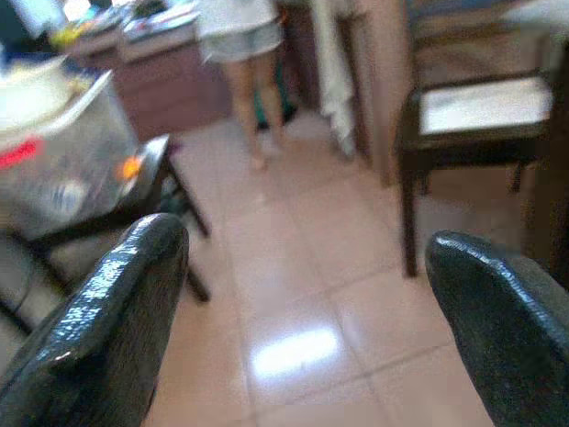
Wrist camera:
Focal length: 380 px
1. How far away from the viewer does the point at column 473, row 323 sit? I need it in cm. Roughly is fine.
8 centimetres
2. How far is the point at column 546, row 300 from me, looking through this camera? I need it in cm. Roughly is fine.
6 centimetres
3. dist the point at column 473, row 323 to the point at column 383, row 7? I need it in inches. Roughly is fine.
47 inches
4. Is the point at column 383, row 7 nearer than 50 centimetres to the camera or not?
no
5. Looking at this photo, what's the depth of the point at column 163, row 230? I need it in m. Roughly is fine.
0.09 metres
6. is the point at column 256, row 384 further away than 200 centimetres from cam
no
